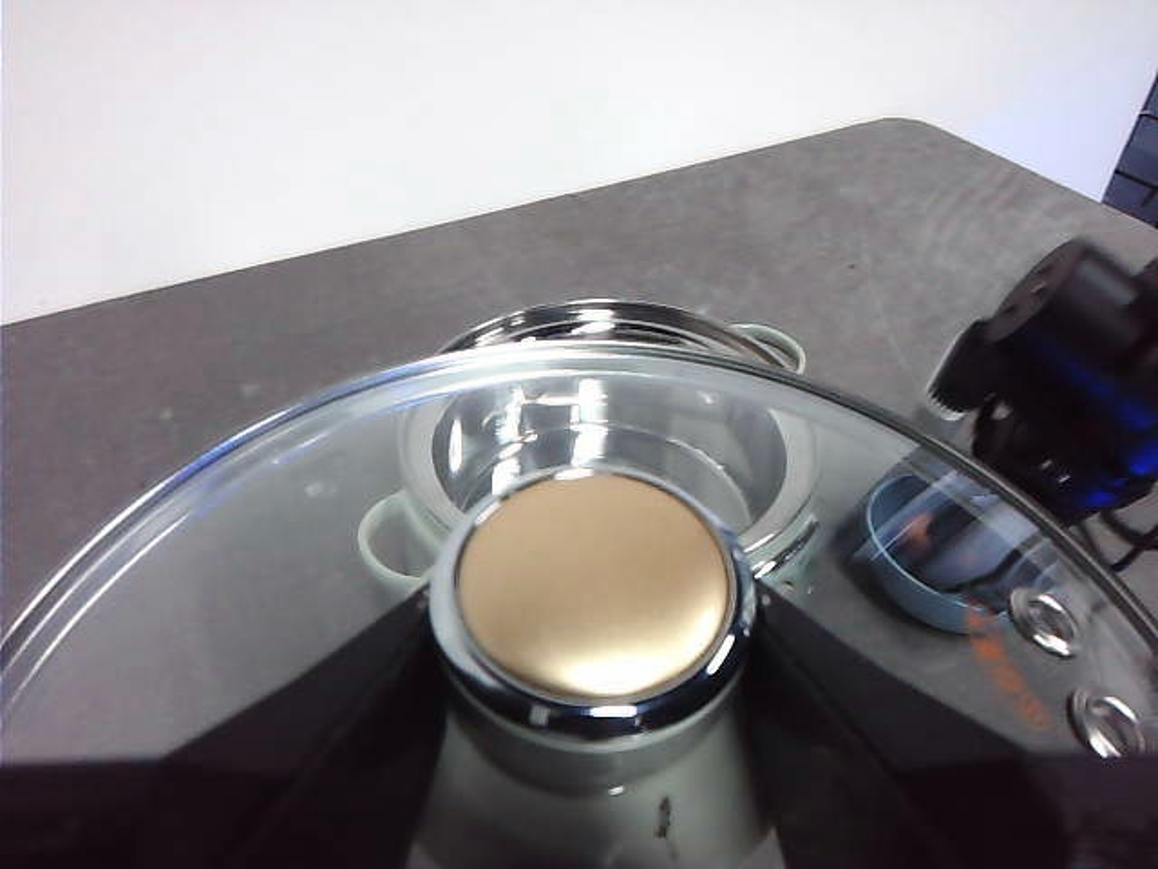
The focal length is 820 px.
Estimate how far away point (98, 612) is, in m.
0.156
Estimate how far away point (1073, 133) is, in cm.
138.4
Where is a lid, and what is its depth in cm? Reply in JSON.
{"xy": [308, 525], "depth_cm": 17.7}
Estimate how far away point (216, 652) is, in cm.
16.1
